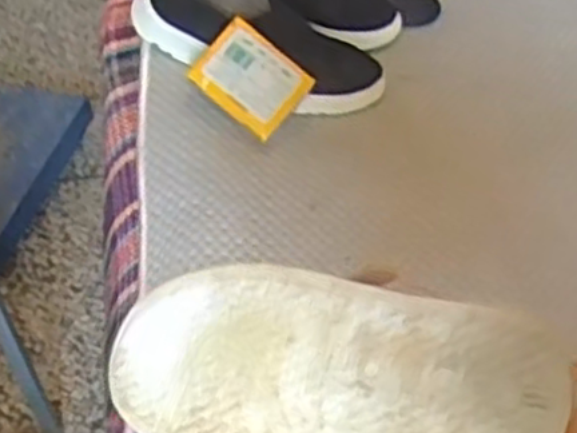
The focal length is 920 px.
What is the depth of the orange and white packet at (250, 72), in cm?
97.8
